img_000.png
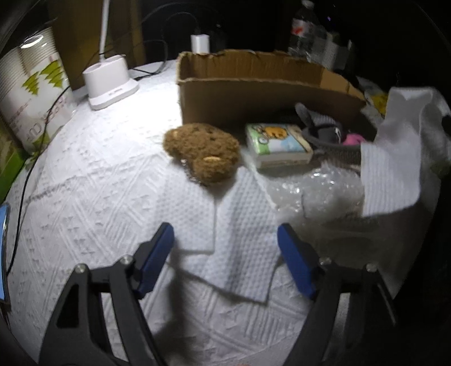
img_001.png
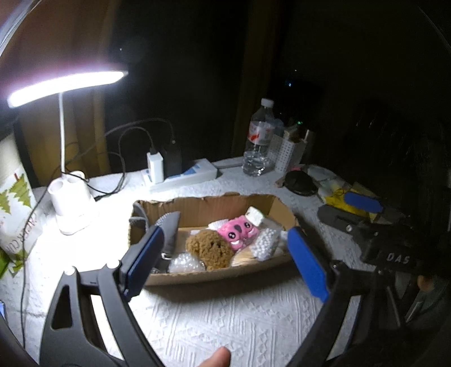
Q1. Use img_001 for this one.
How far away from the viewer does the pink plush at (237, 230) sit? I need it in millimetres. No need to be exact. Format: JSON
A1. {"result_mm": 274}

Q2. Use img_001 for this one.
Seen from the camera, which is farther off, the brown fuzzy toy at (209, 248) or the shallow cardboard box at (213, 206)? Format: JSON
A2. {"result": "shallow cardboard box"}

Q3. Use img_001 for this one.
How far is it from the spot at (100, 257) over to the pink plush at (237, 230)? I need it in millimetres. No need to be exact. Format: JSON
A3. {"result_mm": 239}

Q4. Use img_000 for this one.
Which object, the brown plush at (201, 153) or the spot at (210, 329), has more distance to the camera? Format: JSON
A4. {"result": "brown plush at (201, 153)"}

